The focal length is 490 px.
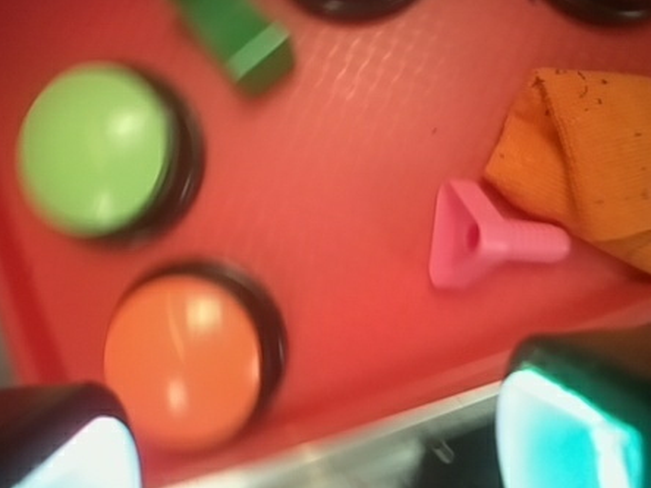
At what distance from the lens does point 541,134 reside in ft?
0.707

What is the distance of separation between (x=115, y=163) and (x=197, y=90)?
5.7 cm

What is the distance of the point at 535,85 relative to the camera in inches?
8.16

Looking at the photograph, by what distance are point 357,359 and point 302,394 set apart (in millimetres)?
32

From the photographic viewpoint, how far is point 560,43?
22.7 centimetres

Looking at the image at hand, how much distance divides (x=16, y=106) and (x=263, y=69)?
137 millimetres

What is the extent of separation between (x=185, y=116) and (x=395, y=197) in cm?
10.8

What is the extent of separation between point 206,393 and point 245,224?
0.081 metres

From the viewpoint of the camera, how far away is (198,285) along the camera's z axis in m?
0.215

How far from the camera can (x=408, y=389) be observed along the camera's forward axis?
0.754 feet

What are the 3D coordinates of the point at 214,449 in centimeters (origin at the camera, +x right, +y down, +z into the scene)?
(-5.5, 10.2, 23.7)

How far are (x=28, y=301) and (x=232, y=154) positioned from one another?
13.0 centimetres

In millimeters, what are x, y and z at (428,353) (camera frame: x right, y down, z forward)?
(50, 53, 235)

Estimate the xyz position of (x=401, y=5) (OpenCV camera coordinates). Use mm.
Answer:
(36, -114, 226)

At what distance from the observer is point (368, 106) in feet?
0.765

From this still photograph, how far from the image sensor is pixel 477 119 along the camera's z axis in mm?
230

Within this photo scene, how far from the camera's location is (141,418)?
213 millimetres

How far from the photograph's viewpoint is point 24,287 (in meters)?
0.243
